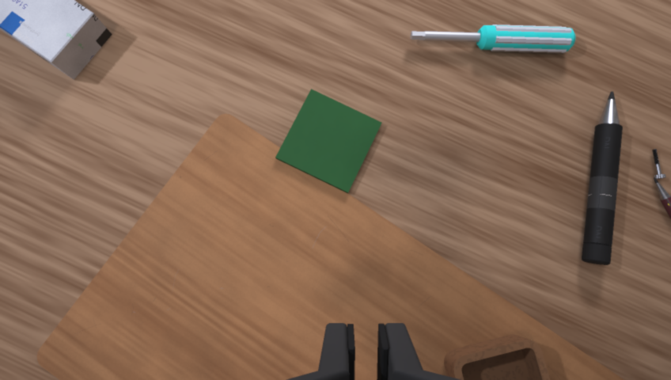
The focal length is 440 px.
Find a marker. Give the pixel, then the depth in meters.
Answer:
[603, 187], 0.312 meters

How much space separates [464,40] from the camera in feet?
1.094

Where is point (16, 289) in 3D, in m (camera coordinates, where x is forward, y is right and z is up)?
(0.298, -0.214, -0.067)

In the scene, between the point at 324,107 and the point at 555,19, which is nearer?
the point at 324,107

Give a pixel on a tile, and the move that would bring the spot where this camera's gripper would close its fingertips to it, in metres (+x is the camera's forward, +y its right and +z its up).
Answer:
(328, 141), offset (0.161, -0.015, 0.093)

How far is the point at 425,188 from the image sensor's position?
32.3 cm

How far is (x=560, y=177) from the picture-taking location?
1.079 feet

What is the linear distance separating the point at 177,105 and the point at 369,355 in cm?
22.3

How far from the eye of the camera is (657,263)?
322 millimetres

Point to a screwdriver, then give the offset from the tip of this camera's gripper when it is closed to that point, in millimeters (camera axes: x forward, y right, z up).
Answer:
[509, 38], offset (168, 118, 169)

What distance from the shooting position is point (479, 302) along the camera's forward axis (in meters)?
0.310

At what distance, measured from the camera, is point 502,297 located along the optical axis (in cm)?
31.2

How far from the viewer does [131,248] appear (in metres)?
0.305

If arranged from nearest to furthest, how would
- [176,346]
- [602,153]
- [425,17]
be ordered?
1. [176,346]
2. [602,153]
3. [425,17]

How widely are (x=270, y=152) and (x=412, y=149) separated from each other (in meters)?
0.104

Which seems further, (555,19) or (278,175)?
(555,19)

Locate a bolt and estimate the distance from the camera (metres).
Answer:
(657, 166), 0.329 metres

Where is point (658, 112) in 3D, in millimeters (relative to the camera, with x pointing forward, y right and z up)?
(342, 249, 60)

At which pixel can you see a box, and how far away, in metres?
[54,31], 0.299 metres

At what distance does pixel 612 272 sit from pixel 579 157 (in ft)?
0.282

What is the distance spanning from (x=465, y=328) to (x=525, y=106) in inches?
6.73

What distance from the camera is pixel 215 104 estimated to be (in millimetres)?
326
